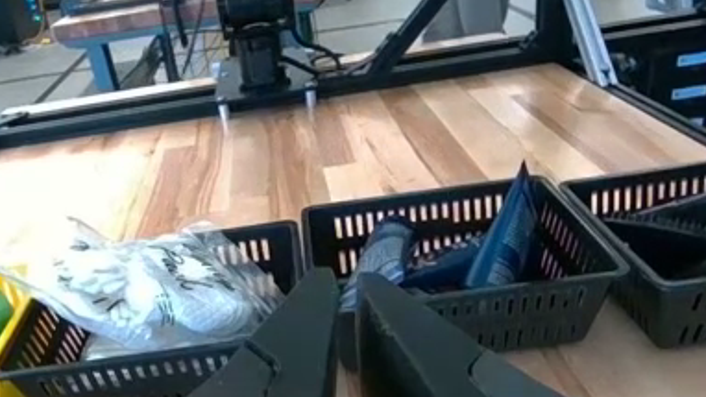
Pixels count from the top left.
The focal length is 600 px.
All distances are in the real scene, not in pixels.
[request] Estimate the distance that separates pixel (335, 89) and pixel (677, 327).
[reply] 21 in
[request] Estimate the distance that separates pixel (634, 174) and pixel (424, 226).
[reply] 5 in
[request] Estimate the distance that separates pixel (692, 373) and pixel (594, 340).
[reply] 2 in
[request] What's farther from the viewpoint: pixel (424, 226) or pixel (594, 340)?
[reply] Pixel (424, 226)
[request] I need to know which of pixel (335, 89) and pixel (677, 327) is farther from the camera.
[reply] Pixel (335, 89)
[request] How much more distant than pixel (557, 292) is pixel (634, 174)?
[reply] 3 in
